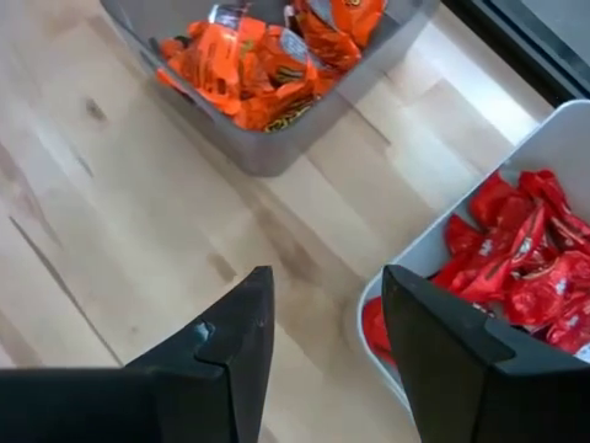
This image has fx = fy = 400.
(1) How much deeper does the spot at column 125, row 64 sit in the image than the spot at column 172, row 79? Measure in centimeters. Digits only.
Solution: 8
(2) what is distance of the spot at column 4, row 199 to the camera
Measure in centimeters. Digits only.
Solution: 26
(3) Estimate the distance between the camera and the spot at column 253, row 105. Measure in centimeters. Digits only.
Solution: 25
(4) how far away is the spot at column 46, row 309 from the camera in this shot
Measure in centimeters. Digits only.
Solution: 24
